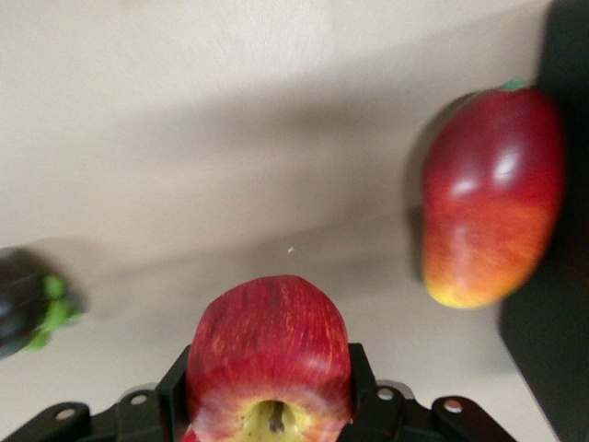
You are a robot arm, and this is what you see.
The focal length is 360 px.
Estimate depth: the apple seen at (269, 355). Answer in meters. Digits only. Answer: 0.121
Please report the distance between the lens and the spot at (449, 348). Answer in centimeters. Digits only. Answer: 27.0
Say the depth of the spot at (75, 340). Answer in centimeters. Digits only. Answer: 27.0
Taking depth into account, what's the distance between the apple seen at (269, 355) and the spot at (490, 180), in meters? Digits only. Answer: 0.122
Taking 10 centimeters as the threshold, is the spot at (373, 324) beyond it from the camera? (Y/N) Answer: Y
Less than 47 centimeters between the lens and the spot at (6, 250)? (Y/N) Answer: Y
